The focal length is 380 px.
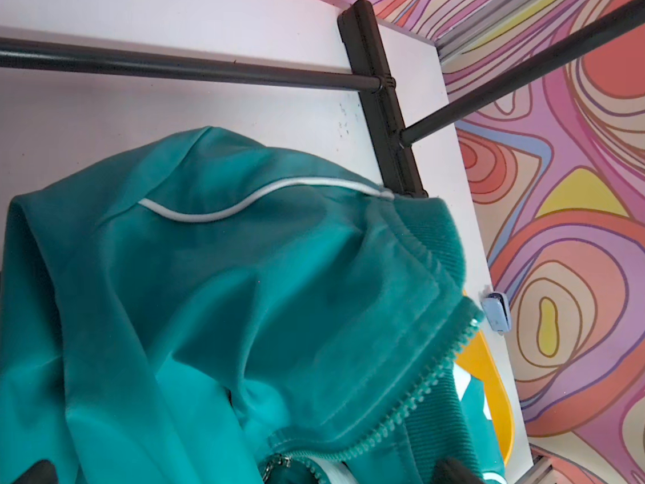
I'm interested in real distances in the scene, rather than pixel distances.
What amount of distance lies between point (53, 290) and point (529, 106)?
2.636ft

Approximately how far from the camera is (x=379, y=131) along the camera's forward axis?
0.581m

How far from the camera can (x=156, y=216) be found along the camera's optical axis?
0.546 feet

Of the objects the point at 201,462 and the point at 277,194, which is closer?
the point at 201,462

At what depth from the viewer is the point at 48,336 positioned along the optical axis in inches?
5.35

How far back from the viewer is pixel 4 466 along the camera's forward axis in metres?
0.120

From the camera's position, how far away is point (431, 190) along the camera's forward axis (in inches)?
26.38

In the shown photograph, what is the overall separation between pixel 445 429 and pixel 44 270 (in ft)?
0.661

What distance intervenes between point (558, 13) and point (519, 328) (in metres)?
0.495

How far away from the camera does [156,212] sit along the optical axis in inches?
6.53

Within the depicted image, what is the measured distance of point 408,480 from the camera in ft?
0.653

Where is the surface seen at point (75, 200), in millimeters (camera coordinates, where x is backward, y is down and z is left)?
(-157, -18, 113)

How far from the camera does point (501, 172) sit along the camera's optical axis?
0.795 m

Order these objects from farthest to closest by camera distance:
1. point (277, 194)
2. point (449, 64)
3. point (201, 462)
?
point (449, 64), point (277, 194), point (201, 462)

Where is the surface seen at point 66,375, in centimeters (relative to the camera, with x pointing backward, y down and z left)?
(-12.7, 4.8, 9.8)

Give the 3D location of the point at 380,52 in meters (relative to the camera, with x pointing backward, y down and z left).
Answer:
(-0.579, -0.245, -0.073)

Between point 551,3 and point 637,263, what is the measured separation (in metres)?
0.414

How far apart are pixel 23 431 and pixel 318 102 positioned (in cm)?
47.7

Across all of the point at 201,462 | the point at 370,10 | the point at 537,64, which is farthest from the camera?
the point at 370,10

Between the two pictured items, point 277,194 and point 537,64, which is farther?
point 537,64

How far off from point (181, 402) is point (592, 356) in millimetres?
738

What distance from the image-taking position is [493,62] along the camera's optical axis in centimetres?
80.2

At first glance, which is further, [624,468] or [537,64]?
[624,468]
